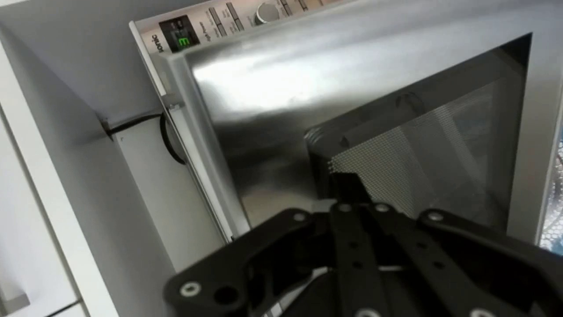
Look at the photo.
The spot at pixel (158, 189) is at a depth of 60.9 cm.
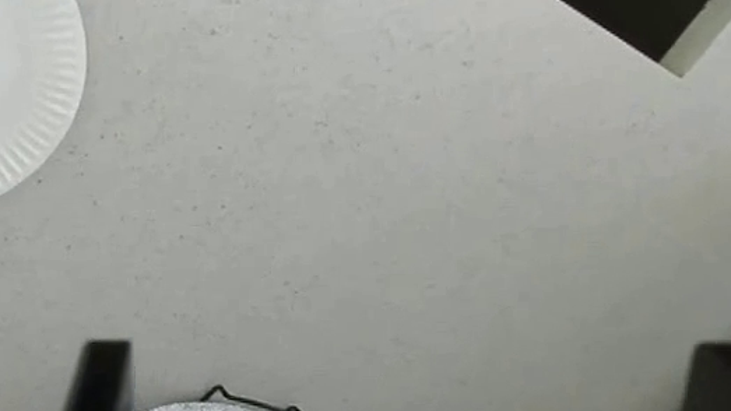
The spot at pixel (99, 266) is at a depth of 78.7 cm.
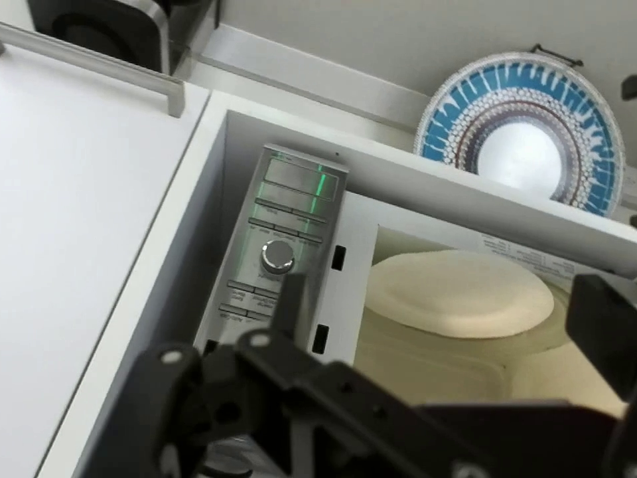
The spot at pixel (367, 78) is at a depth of 104.6 cm.
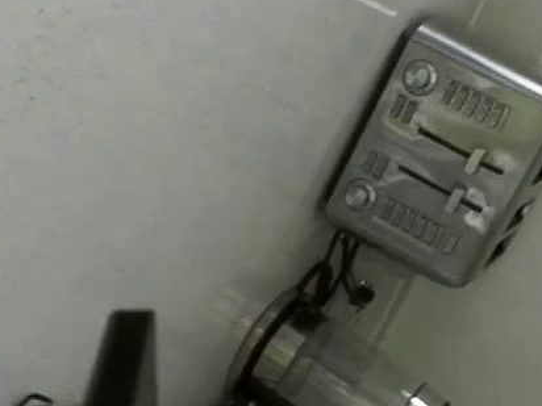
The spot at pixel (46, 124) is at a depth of 56.2 cm.
